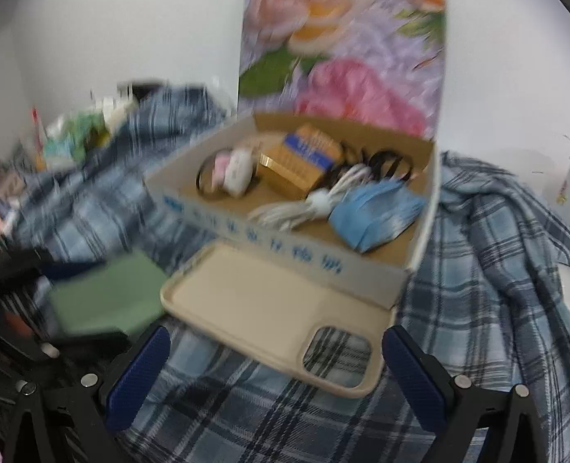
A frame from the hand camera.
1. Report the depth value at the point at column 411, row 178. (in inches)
9.1 inches
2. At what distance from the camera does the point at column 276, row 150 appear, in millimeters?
225 millimeters
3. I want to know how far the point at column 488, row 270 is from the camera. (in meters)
0.153 meters
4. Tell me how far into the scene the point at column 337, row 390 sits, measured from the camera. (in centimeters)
11.2 centimeters
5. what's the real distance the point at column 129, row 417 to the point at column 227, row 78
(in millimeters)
556 millimeters
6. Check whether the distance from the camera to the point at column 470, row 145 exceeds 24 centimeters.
yes
